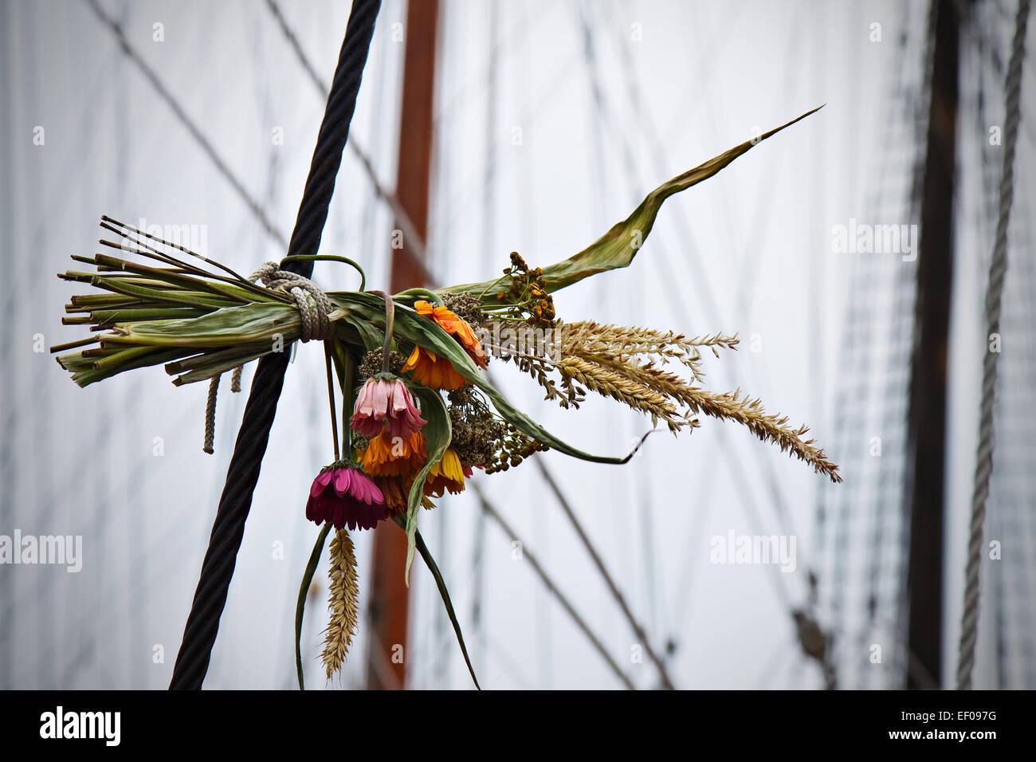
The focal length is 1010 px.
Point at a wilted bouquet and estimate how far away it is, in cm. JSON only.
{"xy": [406, 373], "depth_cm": 59.2}
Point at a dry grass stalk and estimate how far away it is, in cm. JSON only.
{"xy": [653, 383], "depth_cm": 57.0}
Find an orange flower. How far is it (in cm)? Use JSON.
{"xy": [435, 364], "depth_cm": 57.8}
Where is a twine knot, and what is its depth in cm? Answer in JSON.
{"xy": [301, 296], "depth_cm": 58.3}
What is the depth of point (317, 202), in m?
0.597
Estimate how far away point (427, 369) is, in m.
0.579
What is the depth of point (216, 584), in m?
0.565
